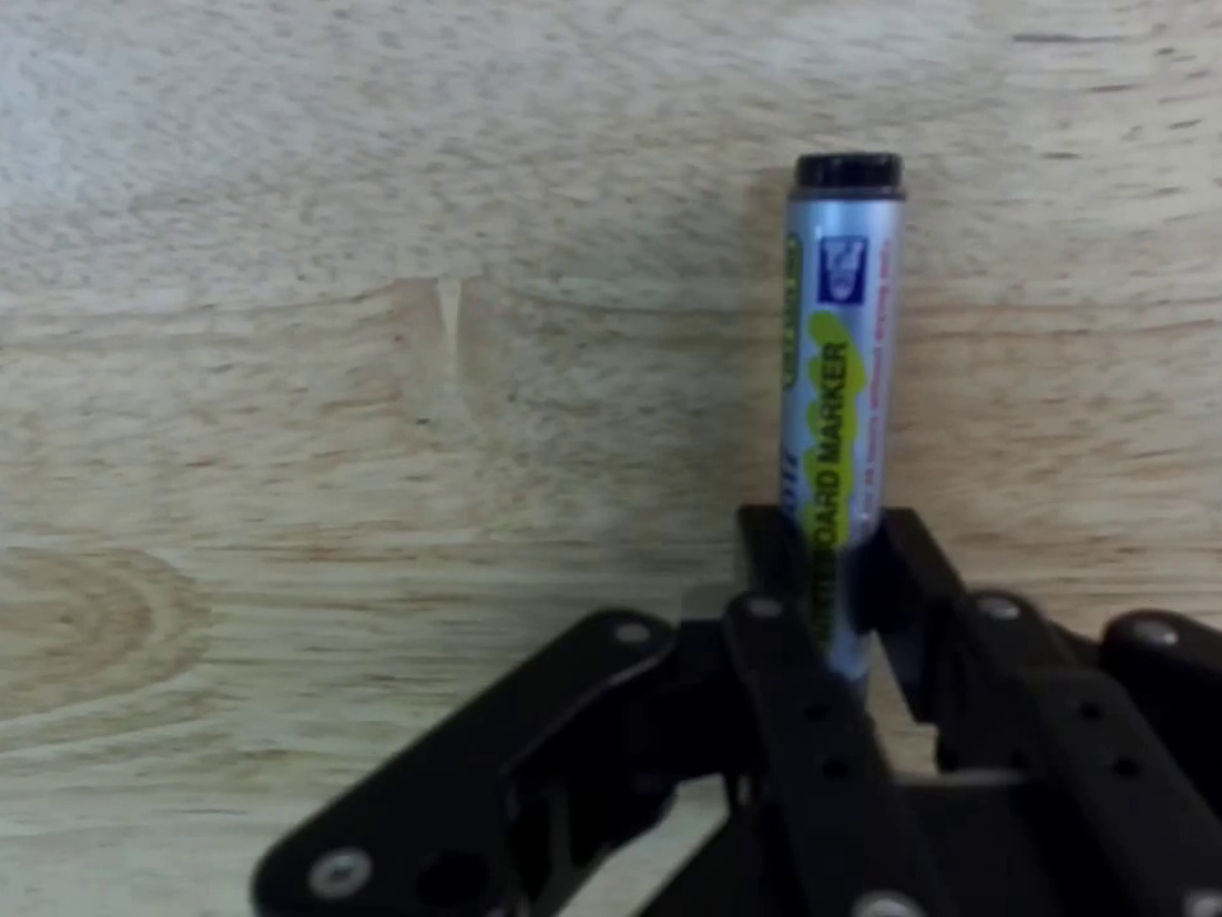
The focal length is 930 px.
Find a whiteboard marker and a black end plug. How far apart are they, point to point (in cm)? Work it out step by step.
Whiteboard marker: pixel (833, 420), depth ≈ 15.0 cm
Black end plug: pixel (849, 173), depth ≈ 13.8 cm
Difference in the image plane ≈ 3.6 cm
Depth difference = 15.0 − 13.8 = 1.2 cm
Straight-line distance = √(difference in the image plane² + depth difference²) = √(3.6² + 1.2²) = 3.8 cm
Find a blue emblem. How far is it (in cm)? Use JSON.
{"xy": [843, 270], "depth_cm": 14.2}
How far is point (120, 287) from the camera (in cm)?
16.8
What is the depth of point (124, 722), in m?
0.194
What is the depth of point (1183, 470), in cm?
17.9
